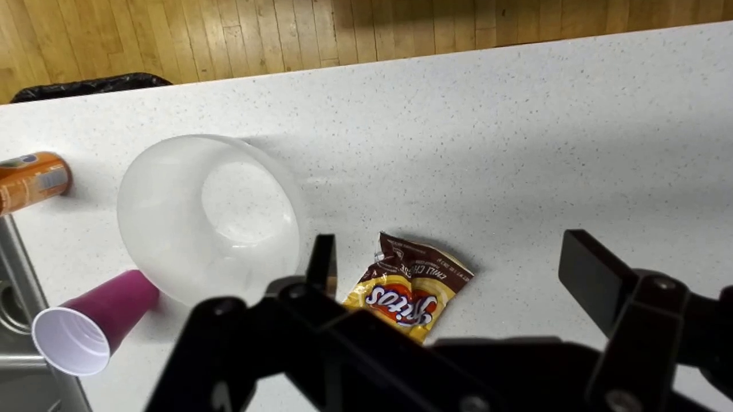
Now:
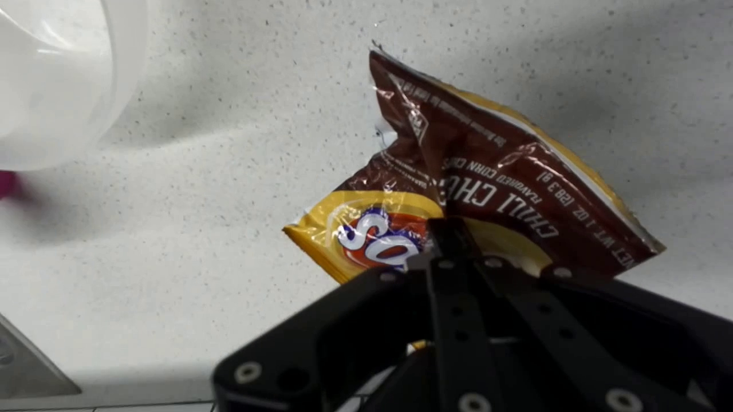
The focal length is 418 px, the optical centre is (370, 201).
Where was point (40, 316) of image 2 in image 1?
[115, 393]
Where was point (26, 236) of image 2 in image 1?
[141, 334]
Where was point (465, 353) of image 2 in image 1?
on the gripper
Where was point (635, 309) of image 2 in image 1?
on the gripper
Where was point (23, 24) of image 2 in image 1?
[214, 224]
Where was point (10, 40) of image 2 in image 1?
[204, 230]
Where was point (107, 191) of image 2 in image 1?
hidden
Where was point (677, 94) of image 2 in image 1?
[551, 316]
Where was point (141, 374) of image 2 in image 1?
out of view
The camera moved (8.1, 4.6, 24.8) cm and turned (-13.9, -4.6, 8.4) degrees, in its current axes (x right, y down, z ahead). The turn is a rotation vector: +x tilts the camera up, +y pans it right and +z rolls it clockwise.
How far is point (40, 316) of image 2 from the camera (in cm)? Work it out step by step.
Same point in image 1: (115, 393)
Lens distortion: small
Without the rotation = (115, 393) rotated by (13.9, 4.6, -8.4) degrees = (197, 304)
Disparity in x = 197 - 40 = 157 px
Pixels from centre = 197 - 370 = -173 px
Depth = (focal length × move right - pixels from centre × move ahead) / disparity = (418 × 8.1 - (-173) × 24.8) / 157 = (3385.8 - (-4290.4)) / 157 = 7676.2 / 157 = 48.9 cm
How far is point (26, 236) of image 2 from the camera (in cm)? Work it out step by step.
Same point in image 1: (141, 334)
Lens distortion: small
Without the rotation = (141, 334) rotated by (13.9, 4.6, -8.4) degrees = (206, 252)
Disparity in x = 206 - 26 = 180 px
Pixels from centre = 206 - 370 = -164 px
Depth = (focal length × move right - pixels from centre × move ahead) / disparity = (418 × 8.1 - (-164) × 24.8) / 180 = (3385.8 - (-4067.2)) / 180 = 7453 / 180 = 41.4 cm
